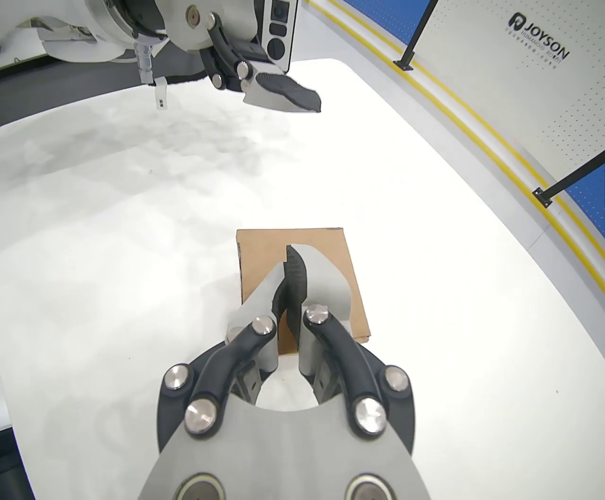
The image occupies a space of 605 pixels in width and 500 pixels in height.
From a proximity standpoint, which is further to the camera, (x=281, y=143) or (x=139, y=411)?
(x=281, y=143)

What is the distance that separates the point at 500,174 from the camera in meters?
1.43

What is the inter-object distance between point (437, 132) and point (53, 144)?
1944mm

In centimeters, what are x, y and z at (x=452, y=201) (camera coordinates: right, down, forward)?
(24.1, -7.0, 33.9)

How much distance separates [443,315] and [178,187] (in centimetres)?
34.1

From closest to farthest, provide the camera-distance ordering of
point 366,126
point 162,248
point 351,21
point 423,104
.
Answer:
point 162,248 → point 366,126 → point 423,104 → point 351,21

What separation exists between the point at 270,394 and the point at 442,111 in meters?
2.14

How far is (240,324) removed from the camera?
0.285 feet

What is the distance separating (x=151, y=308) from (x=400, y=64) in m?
2.48

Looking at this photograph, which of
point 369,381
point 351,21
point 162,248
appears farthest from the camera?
point 351,21

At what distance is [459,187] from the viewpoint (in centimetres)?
35.5

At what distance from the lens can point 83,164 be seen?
25.5 centimetres

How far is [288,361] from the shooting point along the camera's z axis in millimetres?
209

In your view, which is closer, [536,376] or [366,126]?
[536,376]

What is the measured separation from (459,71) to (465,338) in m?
2.13

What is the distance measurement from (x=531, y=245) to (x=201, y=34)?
1769 mm

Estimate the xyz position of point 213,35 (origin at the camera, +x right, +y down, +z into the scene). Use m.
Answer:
(-0.049, -0.128, 0.129)

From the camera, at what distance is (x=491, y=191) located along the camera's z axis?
134.8 cm

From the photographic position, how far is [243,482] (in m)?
0.05

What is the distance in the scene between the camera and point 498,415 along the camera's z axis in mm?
218

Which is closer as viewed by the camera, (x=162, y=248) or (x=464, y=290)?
(x=162, y=248)

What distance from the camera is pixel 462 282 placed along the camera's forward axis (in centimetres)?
27.9

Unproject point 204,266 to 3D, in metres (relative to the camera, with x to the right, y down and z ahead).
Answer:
(-0.093, 0.020, 0.231)
